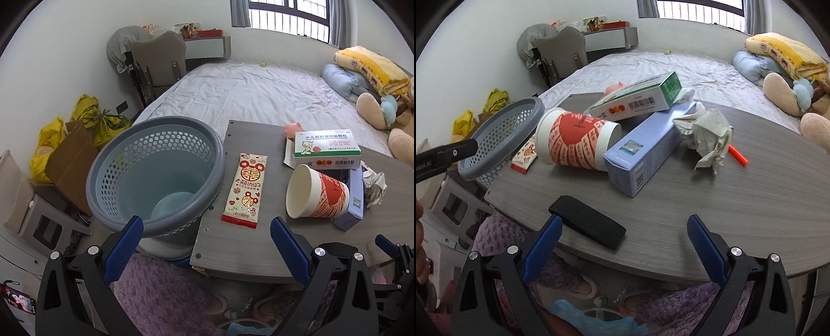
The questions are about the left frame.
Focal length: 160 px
how far away is the table near (x=245, y=248) from the camera in this shot
Give it in inches. Leave out the unit.
7.1

Quick one: the spot at pixel (x=129, y=77) or the spot at pixel (x=189, y=53), which is farther out from the camera?
spot at pixel (x=129, y=77)

What's the camera's distance to the spot at pixel (x=72, y=160), in inches? Leave out the unit.
26.9

How big is the depth gap between the spot at pixel (x=108, y=133) and the spot at pixel (x=176, y=108), in inches? Leave out the unit.
17.9

